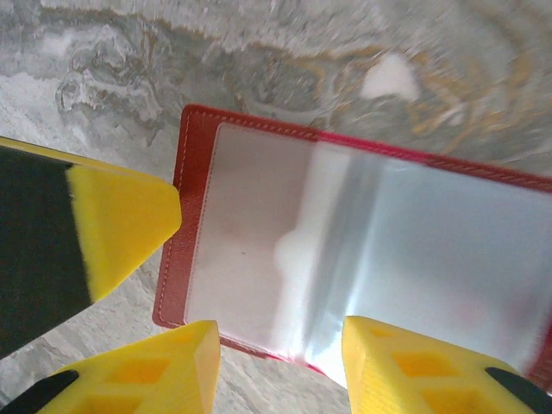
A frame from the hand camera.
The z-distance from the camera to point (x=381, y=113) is 5 inches.
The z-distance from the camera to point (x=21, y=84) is 10 inches.
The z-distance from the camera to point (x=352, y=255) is 5 inches.
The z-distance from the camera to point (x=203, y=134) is 6 inches.
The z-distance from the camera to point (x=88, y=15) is 8 inches.
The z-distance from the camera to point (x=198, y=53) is 7 inches.
